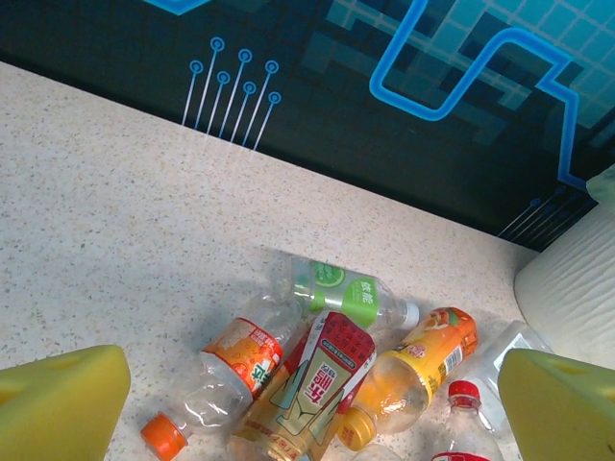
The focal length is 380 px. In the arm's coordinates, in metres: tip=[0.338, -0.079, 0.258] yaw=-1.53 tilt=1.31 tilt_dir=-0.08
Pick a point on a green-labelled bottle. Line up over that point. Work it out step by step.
Green-labelled bottle: pixel (346, 293)
Going straight down, the gripper lands: below the image
Offset right in the image: about 0.121 m
Offset up in the image: about 0.184 m
Image right, in the arm's axes = (cos(yaw), sin(yaw)) = (cos(-1.53), sin(-1.53)) = (0.041, -0.999)
Image up, in the arm's axes = (-sin(yaw), cos(yaw)) = (0.999, 0.041)
Move = offset right * image right + offset up * image up = 0.121 * (0.041, -0.999) + 0.184 * (0.999, 0.041) = (0.189, -0.113) m
New position = tip + move = (0.338, -0.079) + (0.189, -0.113) = (0.527, -0.192) m
Distance to move = sqrt(0.189^2 + (-0.113)^2) = 0.220 m
Already lined up (within 0.02 m)? 0.220 >= 0.02, so no
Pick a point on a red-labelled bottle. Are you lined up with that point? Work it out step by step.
Red-labelled bottle: pixel (322, 379)
Going straight down, the gripper lands: below the image
Offset right in the image: about 0.091 m
Offset up in the image: about 0.087 m
Image right, in the arm's axes = (cos(yaw), sin(yaw)) = (cos(-1.53), sin(-1.53)) = (0.041, -0.999)
Image up, in the arm's axes = (-sin(yaw), cos(yaw)) = (0.999, 0.041)
Move = offset right * image right + offset up * image up = 0.091 * (0.041, -0.999) + 0.087 * (0.999, 0.041) = (0.091, -0.087) m
New position = tip + move = (0.338, -0.079) + (0.091, -0.087) = (0.429, -0.166) m
Distance to move = sqrt(0.091^2 + (-0.087)^2) = 0.126 m
Lined up (within 0.02 m)? 0.126 >= 0.02, so no
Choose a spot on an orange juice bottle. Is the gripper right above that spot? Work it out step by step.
Orange juice bottle: pixel (423, 365)
Going straight down, the gripper lands: below the image
Offset right in the image: about 0.197 m
Offset up in the image: about 0.123 m
Image right, in the arm's axes = (cos(yaw), sin(yaw)) = (cos(-1.53), sin(-1.53)) = (0.041, -0.999)
Image up, in the arm's axes = (-sin(yaw), cos(yaw)) = (0.999, 0.041)
Move = offset right * image right + offset up * image up = 0.197 * (0.041, -0.999) + 0.123 * (0.999, 0.041) = (0.131, -0.192) m
New position = tip + move = (0.338, -0.079) + (0.131, -0.192) = (0.469, -0.271) m
Distance to move = sqrt(0.131^2 + (-0.192)^2) = 0.232 m
Lined up (within 0.02 m)? 0.232 >= 0.02, so no
